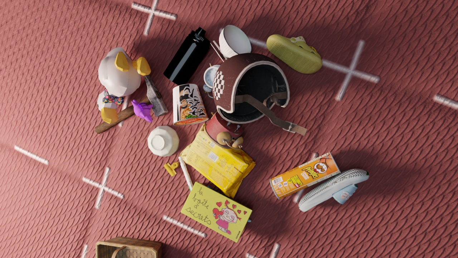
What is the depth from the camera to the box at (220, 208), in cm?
113.3
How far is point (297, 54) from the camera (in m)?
1.008
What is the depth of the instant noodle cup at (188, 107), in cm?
112.8
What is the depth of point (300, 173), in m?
1.033
